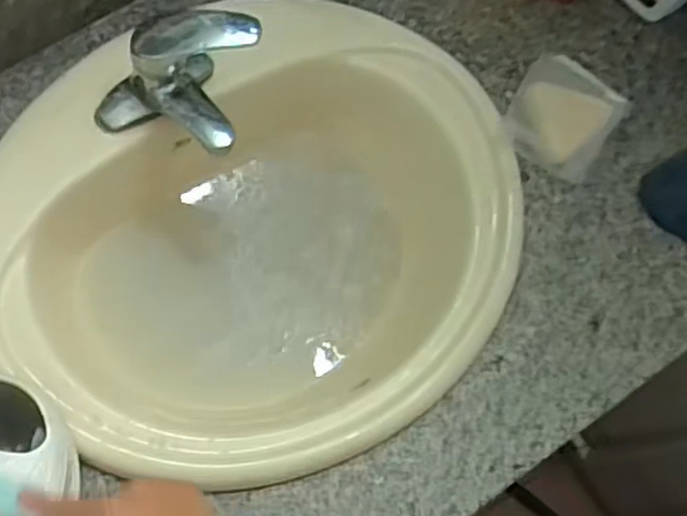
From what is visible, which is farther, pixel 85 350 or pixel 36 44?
pixel 36 44

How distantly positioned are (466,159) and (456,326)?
16.8 centimetres

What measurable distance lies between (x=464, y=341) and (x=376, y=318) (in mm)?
95

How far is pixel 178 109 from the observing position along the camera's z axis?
0.628 meters

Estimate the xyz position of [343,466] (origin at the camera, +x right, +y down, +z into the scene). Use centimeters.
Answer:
(-0.1, 17.8, 59.5)

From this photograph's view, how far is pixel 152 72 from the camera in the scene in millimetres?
617

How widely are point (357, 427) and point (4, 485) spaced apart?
0.978 feet

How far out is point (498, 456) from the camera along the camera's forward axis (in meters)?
0.631

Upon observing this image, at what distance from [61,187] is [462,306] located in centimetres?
37.9

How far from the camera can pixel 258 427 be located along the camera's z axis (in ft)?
1.952

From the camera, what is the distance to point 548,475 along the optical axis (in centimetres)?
152.9

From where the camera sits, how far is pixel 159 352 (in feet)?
2.079

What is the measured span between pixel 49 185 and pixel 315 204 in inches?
10.54

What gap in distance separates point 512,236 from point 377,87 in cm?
19.7

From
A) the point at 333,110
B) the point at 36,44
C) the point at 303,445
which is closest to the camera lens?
the point at 303,445

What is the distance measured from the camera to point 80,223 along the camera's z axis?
2.060ft

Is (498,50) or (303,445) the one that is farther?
(498,50)

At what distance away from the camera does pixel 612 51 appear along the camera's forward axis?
823 mm

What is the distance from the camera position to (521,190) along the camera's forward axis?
0.714 meters

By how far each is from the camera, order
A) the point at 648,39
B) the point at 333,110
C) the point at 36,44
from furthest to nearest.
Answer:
the point at 648,39
the point at 333,110
the point at 36,44

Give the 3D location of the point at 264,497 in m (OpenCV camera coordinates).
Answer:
(-0.065, 0.200, 0.567)

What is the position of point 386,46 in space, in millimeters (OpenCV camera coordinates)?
(33, -201, 743)

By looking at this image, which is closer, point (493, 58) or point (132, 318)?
point (132, 318)
